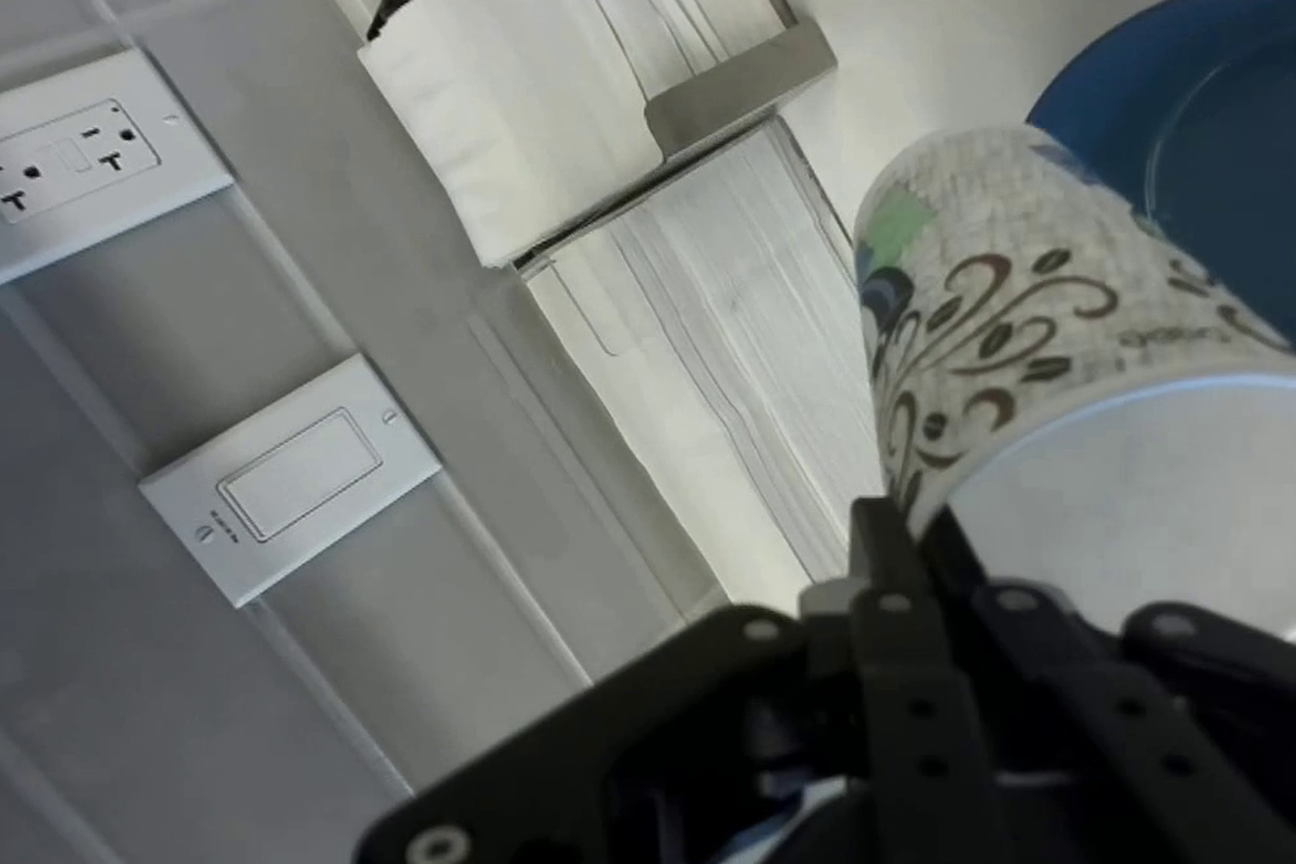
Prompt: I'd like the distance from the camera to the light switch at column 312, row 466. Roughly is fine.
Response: about 47 cm

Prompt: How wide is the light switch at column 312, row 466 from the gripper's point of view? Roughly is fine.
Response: about 7 cm

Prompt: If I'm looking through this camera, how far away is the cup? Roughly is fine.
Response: about 19 cm

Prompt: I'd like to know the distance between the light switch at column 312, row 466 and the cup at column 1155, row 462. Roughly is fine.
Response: about 40 cm

